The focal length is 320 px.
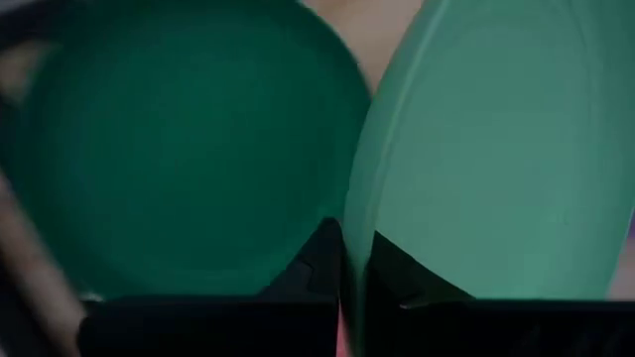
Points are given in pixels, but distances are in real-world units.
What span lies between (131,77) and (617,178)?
0.336m

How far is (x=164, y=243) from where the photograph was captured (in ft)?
0.816

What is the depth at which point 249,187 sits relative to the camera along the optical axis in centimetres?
26.6

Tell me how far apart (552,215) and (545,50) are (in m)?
0.091

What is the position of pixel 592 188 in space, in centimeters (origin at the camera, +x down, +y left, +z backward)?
(0.4, -16.4, -19.1)

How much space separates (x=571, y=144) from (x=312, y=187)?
176 millimetres

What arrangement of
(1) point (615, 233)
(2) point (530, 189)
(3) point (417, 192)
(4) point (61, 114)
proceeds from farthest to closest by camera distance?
1. (4) point (61, 114)
2. (1) point (615, 233)
3. (2) point (530, 189)
4. (3) point (417, 192)

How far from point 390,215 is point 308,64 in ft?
0.614

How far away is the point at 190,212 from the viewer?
0.255 meters

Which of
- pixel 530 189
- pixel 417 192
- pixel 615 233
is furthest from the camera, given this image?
pixel 615 233

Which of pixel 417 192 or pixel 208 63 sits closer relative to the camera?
pixel 417 192

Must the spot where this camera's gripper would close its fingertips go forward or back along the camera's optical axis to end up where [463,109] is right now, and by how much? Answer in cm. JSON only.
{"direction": "forward", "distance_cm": 2.7}

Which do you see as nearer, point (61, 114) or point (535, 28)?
point (535, 28)

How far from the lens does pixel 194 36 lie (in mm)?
248

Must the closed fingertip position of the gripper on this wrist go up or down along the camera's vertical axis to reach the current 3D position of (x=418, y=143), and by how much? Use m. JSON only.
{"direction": "up", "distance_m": 0.034}

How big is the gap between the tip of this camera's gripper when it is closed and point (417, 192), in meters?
0.039

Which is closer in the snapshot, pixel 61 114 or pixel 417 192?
pixel 417 192

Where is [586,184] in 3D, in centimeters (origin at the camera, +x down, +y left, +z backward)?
(0.2, -15.9, -18.9)

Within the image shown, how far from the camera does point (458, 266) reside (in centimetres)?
15.0

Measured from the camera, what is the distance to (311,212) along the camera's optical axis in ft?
0.887

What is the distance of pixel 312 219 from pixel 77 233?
17.5 centimetres

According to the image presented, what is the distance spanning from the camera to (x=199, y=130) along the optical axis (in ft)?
0.848

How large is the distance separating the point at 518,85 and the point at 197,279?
0.806 ft

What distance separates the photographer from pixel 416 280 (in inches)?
2.57

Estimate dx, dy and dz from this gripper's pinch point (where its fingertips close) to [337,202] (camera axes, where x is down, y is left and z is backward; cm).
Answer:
(-0.1, -0.5, -16.4)

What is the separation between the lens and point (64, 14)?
9.09 inches

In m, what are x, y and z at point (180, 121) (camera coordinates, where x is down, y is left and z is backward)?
(-0.048, 0.111, -0.254)
